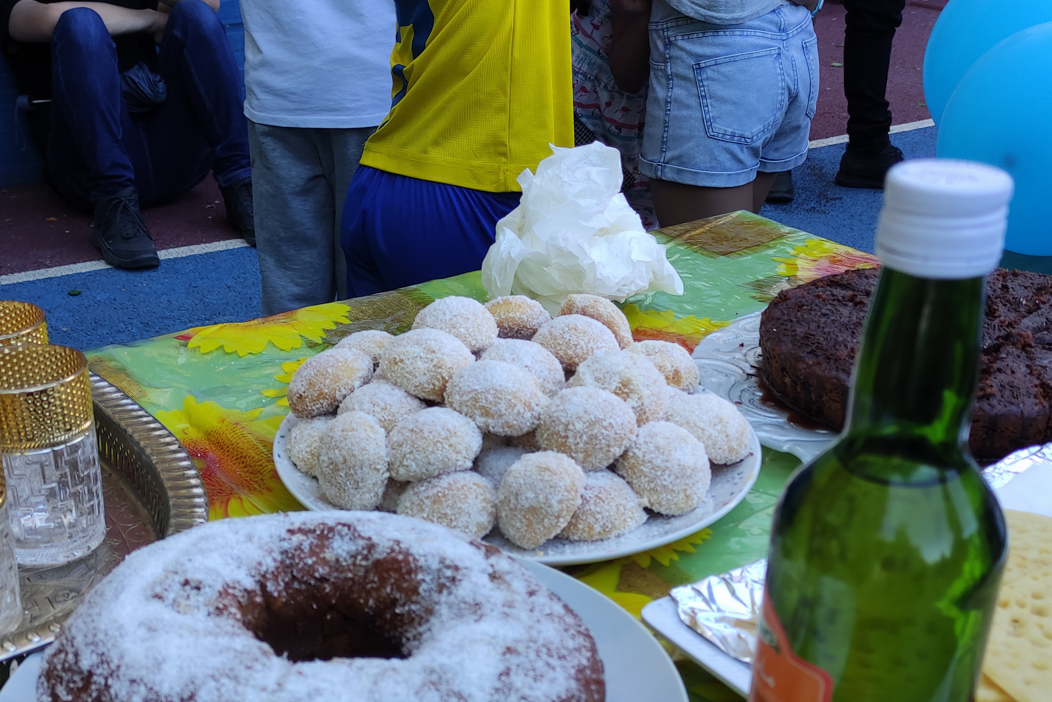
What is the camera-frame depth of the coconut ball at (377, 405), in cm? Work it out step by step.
Edge pixels: (339, 412), (426, 406)
Physical size parallel to the image plane ≈ 4.6 cm
Apparent size = √((426 − 339)² + (412 − 406)²) = 87 px
Focal length ≈ 1330 px
Distance = focal length × physical size / apparent size = 1330 × 4.6 / 87 = 70.3 cm
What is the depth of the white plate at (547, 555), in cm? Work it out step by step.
Edge pixels: (270, 456), (754, 484)
Physical size parallel to the image plane ≈ 26.6 cm
Apparent size = √((754 − 270)² + (484 − 456)²) = 485 px
Distance = focal length × physical size / apparent size = 1330 × 26.6 / 485 = 72.9 cm
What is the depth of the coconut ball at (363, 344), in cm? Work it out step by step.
Edge pixels: (339, 340), (382, 359)
Physical size parallel to the image plane ≈ 2.7 cm
Apparent size = √((382 − 339)² + (359 − 340)²) = 47 px
Distance = focal length × physical size / apparent size = 1330 × 2.7 / 47 = 76.4 cm
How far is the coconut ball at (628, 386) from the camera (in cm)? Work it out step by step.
Edge pixels: (581, 362), (664, 409)
Physical size parallel to the image plane ≈ 5.0 cm
Apparent size = √((664 − 581)² + (409 − 362)²) = 95 px
Distance = focal length × physical size / apparent size = 1330 × 5.0 / 95 = 70.0 cm
